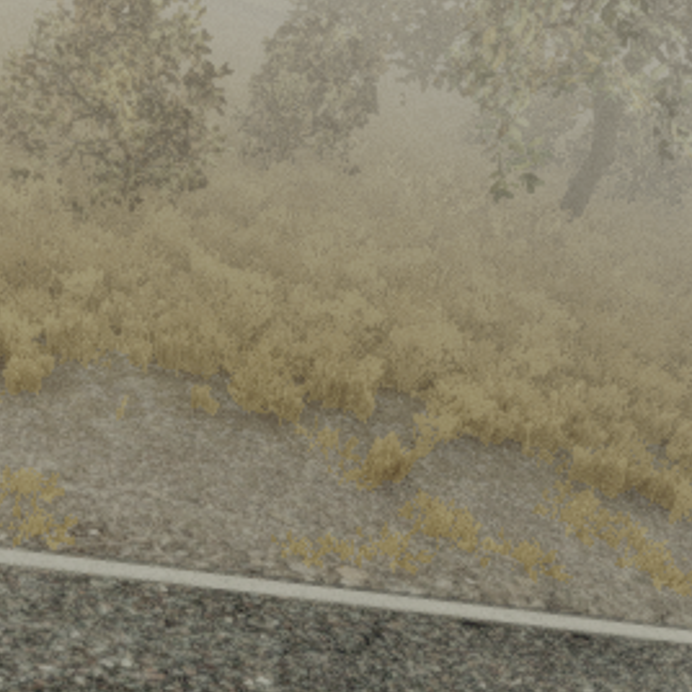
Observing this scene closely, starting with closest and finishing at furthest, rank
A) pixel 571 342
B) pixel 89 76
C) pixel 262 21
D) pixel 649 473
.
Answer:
1. pixel 649 473
2. pixel 89 76
3. pixel 571 342
4. pixel 262 21

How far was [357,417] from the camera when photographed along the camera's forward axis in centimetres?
855

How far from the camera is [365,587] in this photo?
5960mm

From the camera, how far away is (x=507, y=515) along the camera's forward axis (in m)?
7.73

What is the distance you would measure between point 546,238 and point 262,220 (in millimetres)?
6968

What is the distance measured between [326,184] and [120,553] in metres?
11.0

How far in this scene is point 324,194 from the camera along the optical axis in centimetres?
1484

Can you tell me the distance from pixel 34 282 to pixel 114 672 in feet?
18.3

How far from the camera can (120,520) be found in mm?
5742

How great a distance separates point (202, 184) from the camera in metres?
12.3

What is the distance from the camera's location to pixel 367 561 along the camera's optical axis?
6.33 m

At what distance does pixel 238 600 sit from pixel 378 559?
1.57 meters

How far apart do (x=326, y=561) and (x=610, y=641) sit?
2.07m

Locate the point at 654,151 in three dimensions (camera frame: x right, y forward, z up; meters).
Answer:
(6.83, 22.89, 4.20)

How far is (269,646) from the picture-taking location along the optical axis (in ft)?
15.8

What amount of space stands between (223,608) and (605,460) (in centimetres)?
492

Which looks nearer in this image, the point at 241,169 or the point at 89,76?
the point at 89,76

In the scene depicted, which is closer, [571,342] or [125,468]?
[125,468]

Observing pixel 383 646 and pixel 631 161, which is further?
pixel 631 161

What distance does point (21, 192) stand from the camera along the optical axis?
10174 millimetres

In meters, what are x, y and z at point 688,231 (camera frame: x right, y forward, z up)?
(7.46, 22.14, 2.29)

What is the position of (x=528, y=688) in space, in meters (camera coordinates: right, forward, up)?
(1.15, 5.33, -2.19)

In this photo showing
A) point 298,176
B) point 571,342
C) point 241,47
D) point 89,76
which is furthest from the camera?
point 241,47
